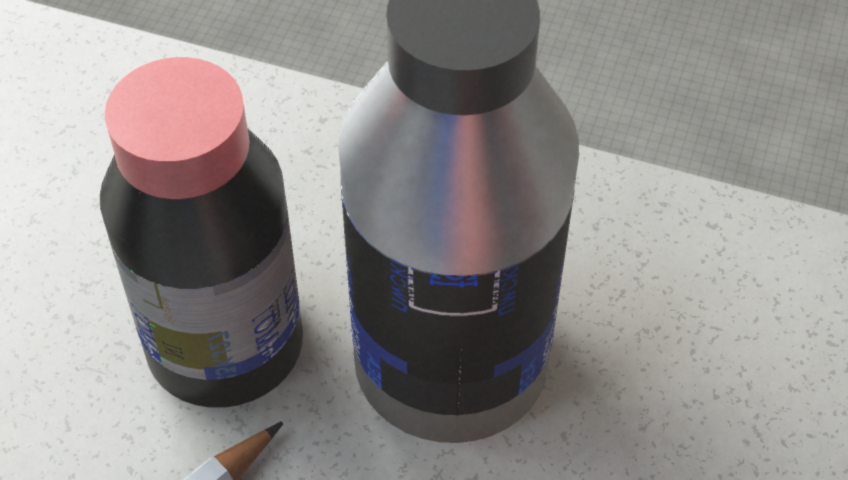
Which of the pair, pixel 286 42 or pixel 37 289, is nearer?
pixel 37 289

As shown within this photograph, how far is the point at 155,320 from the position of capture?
33.8 centimetres

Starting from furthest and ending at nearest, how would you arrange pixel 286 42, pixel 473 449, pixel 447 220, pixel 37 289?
pixel 286 42 > pixel 37 289 > pixel 473 449 > pixel 447 220

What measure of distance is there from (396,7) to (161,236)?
0.079 m

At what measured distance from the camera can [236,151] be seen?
30.5 centimetres

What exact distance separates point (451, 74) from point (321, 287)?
137 mm

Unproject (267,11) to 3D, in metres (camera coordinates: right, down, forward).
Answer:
(-0.152, -0.221, 1.355)

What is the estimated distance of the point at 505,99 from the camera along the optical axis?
27.5cm

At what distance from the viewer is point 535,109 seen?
28.6 cm

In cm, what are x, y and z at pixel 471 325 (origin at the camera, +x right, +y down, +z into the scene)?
(1.1, 1.9, 31.6)

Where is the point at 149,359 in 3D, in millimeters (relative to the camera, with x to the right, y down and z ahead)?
(-72, 31, 365)

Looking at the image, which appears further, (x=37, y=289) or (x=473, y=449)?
(x=37, y=289)

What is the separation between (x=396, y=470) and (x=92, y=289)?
0.334ft

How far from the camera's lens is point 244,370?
35.6cm

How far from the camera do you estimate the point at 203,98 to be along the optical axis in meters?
0.305

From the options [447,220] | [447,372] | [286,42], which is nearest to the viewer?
[447,220]

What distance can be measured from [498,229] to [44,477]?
0.474 ft

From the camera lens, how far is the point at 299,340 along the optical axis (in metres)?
0.374

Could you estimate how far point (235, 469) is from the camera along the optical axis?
349 mm

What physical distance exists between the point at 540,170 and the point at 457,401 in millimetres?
78

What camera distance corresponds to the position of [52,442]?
0.362 m

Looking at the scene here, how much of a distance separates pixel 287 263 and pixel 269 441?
0.048m

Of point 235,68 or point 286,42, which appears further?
point 286,42
